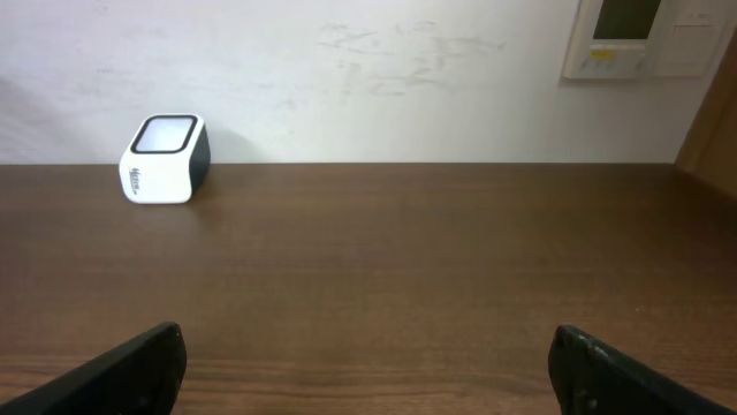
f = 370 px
[INFO] the control panel at [639, 34] depth from viewpoint: 544 millimetres.
[INFO] greater camera distance (the scanner at [165, 158], the point at [265, 321]): The scanner at [165, 158].
[INFO] depth reading for the point at [230, 380]: 272 millimetres.
[INFO] depth reading for the point at [370, 329]: 316 millimetres.
